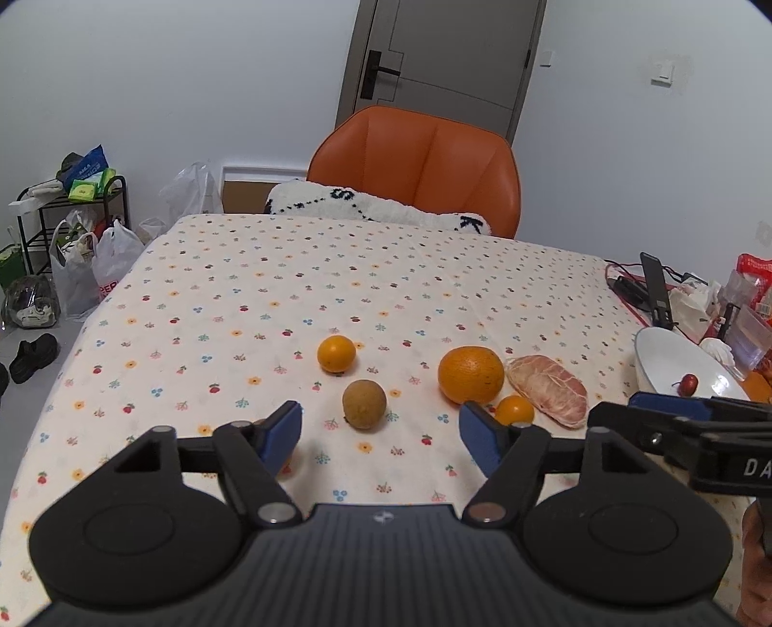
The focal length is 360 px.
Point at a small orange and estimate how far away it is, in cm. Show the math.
Position in the image: (336, 353)
Opposite edges: (322, 367), (350, 339)
Size in pixels = √((350 − 322)² + (367 − 339)²) = 40 px
Physical size ≈ 2.5 cm
Depth = focal length × physical size / size in pixels = 360 × 2.5 / 40 = 22.5 cm
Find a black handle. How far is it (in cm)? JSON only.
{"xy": [374, 60], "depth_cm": 126.8}
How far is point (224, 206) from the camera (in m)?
1.444
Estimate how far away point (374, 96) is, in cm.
138.1
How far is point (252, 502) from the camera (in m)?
0.062
